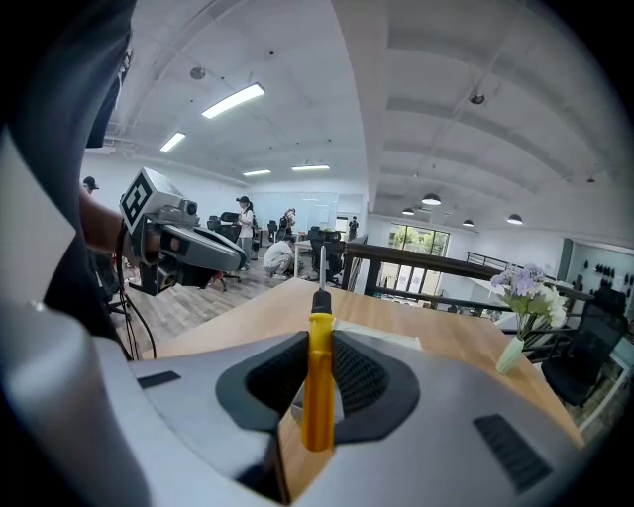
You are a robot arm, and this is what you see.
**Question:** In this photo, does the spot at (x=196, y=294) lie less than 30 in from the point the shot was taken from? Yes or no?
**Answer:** No

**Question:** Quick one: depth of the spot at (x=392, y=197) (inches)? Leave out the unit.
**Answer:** 209.5

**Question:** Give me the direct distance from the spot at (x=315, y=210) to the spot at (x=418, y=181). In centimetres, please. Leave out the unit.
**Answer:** 373.5

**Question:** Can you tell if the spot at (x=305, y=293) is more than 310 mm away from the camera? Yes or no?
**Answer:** Yes

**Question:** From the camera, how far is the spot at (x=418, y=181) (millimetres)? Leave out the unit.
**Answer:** 4275

